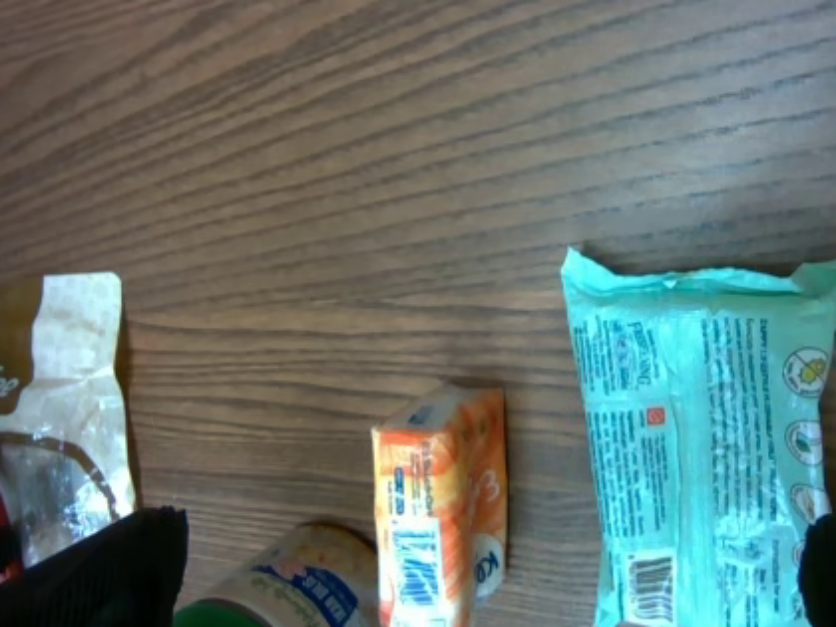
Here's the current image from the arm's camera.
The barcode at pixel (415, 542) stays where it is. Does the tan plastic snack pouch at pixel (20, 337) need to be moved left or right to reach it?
Right.
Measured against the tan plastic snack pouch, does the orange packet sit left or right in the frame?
Right.
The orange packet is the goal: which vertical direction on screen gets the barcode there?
Up.
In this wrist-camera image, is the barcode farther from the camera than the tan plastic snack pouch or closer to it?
Closer.
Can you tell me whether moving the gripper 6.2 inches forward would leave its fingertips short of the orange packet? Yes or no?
No.
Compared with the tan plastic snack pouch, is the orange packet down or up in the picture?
Down.
